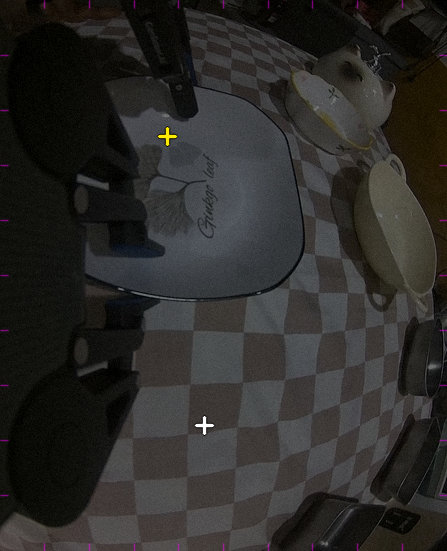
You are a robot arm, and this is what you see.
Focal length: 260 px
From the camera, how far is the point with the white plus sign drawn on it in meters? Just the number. 0.165
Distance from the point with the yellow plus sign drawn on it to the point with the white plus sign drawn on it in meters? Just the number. 0.224
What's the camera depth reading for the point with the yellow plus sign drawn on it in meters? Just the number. 0.184
